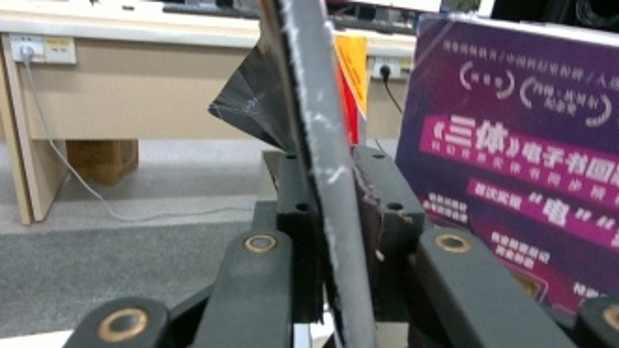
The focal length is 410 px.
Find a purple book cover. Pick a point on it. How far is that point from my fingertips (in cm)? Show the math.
Where the fingertips would meet: pixel (336, 173), depth ≈ 11.2 cm
Purple book cover: pixel (558, 178), depth ≈ 20.1 cm
Forward = object depth − fingertip depth = 20.1 − 11.2 = 8.9 cm
Right of the fingertips ≈ 12.0 cm
Down from the fingertips ≈ 0.8 cm
Distance = √(forward² + right² + down²) = √(8.9² + 12.0² + 0.8²) = 15.0 cm
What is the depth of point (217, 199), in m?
1.74
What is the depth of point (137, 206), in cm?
160.3
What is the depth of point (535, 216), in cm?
21.2
